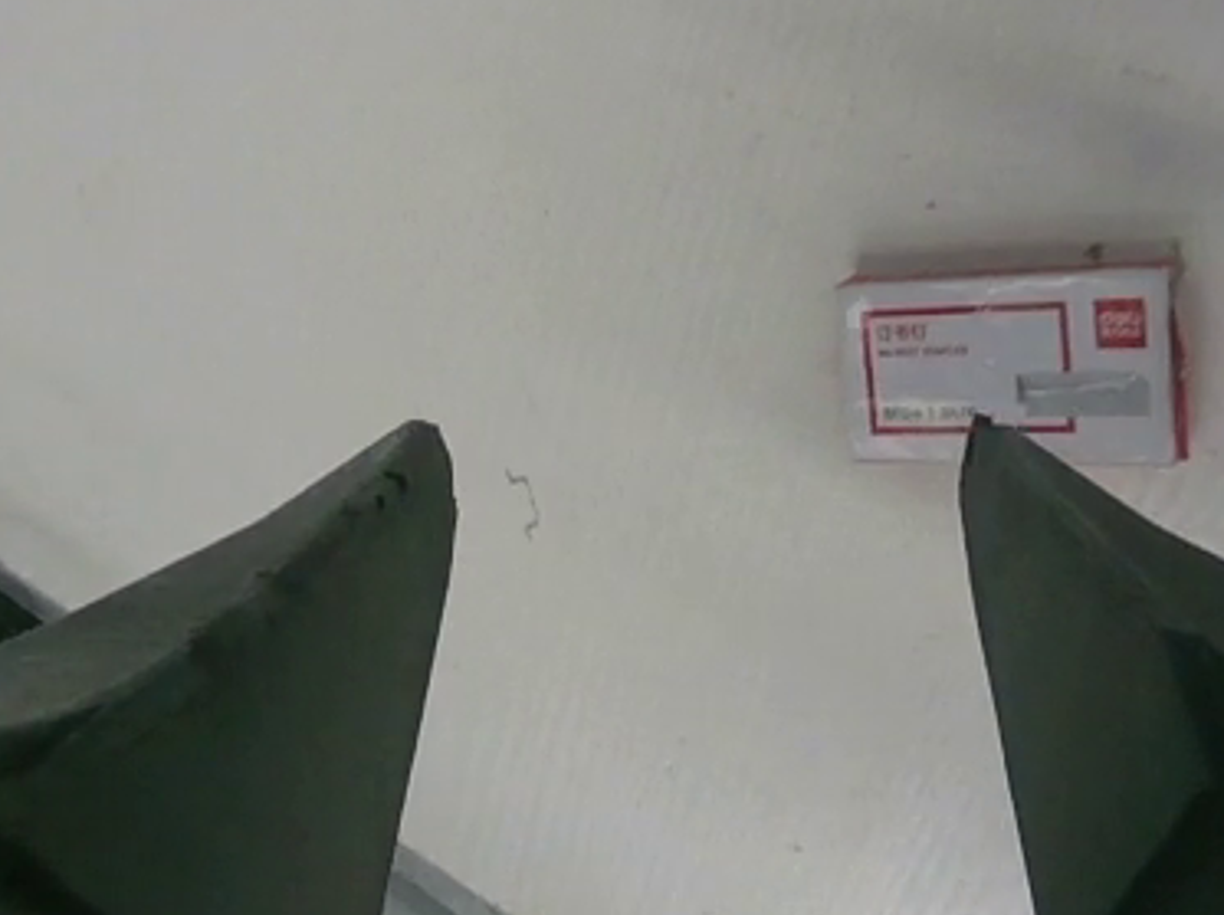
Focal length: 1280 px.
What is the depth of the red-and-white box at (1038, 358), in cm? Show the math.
Actual size ≈ 7.0 cm
Edges: (844, 367), (1182, 353)
Size in pixels = √((1182 - 844)² + (367 - 353)²) = 338 px
Distance = focal length × actual size / size in pixels = 1280 × 7.0 / 338 = 26.5 cm
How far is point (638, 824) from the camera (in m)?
0.33
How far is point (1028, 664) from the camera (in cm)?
11.9
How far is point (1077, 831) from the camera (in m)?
0.10
